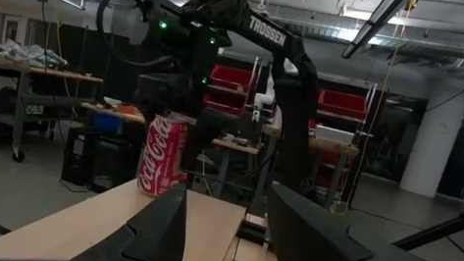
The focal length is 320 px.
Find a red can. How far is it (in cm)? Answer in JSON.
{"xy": [160, 175], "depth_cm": 46.5}
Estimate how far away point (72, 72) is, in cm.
368.5
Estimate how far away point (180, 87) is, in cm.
44.2
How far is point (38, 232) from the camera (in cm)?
32.6
